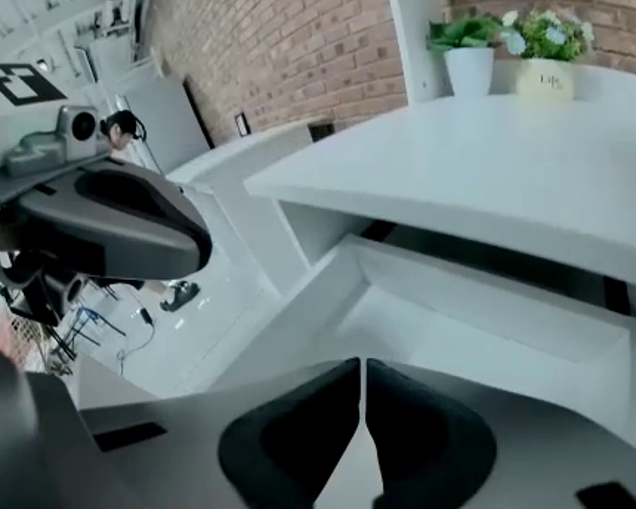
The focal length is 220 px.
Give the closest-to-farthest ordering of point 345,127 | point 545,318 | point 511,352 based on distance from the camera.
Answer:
point 545,318, point 511,352, point 345,127

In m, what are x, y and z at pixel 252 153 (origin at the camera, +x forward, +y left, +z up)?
(0.742, 0.235, 0.344)

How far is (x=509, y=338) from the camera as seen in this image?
181mm

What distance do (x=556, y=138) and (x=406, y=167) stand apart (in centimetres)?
14.2

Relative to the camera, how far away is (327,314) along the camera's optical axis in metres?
0.302

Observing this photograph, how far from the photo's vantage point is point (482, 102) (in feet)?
0.888

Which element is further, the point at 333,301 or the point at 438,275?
the point at 333,301

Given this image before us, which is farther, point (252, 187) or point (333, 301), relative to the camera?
point (333, 301)

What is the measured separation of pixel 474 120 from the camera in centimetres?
18.5

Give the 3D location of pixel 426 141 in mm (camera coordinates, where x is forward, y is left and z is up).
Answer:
(161, -88, 97)

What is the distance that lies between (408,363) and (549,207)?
0.214 meters

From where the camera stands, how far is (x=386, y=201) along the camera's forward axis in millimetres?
112

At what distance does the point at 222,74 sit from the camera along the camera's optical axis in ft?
4.058

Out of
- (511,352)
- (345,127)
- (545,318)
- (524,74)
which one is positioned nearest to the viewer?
(545,318)

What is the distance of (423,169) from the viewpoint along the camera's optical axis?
11.9 cm

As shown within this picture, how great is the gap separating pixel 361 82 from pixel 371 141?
0.712m

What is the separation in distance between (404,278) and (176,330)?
0.842m

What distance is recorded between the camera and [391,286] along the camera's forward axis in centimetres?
29.0

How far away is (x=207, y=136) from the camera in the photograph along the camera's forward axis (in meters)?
2.025

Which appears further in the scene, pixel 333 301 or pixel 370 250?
pixel 333 301

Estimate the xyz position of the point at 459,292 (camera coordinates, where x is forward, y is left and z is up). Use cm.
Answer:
(20.2, -14.7, -4.1)

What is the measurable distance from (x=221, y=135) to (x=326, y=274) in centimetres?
201.2

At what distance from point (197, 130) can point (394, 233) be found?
85.15 inches
